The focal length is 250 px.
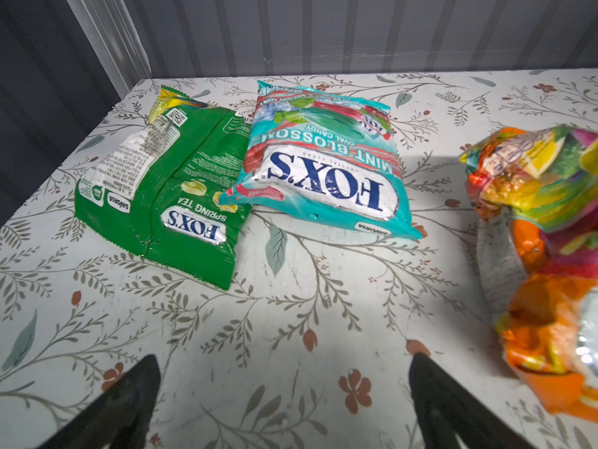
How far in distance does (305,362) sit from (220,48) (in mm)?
399

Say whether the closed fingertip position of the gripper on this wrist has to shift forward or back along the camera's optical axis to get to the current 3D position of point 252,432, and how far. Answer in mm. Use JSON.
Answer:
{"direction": "forward", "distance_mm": 24}

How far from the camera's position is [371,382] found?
0.13m

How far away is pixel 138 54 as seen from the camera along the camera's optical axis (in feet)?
1.18

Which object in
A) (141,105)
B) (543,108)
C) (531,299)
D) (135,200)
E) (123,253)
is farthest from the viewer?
(141,105)

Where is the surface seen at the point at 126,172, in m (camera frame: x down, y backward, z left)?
(-0.032, -0.160, 0.115)

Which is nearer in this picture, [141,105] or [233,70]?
[141,105]

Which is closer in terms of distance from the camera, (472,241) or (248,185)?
(248,185)

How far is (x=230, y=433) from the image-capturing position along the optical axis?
11.7cm

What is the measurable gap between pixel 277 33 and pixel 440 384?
0.40 m

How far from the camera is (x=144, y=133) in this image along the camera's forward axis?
170 mm

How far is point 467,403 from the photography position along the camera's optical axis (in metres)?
0.07

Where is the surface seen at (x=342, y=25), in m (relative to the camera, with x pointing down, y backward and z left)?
(-0.242, -0.332, -0.055)

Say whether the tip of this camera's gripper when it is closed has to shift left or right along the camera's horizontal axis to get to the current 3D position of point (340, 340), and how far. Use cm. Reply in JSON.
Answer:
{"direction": "right", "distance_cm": 2.9}

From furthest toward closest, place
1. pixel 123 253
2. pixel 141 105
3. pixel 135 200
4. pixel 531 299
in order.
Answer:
pixel 141 105 → pixel 123 253 → pixel 135 200 → pixel 531 299

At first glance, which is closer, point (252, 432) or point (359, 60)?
point (252, 432)

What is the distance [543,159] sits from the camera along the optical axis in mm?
128

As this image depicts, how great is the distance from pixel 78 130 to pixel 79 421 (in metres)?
0.37

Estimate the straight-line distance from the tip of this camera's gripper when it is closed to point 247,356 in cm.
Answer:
5.1

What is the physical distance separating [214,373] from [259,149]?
12.7 centimetres

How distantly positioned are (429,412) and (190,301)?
0.13 m

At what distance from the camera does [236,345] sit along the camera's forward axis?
14.0cm

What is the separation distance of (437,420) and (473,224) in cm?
14.0

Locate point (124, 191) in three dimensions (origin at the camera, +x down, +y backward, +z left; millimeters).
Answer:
(-21, -159, 116)

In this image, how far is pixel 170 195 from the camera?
0.16 m

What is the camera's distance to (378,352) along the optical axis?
5.40 inches

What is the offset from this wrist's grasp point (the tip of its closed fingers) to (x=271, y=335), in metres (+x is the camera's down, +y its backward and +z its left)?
(0.008, -0.049, 0.009)
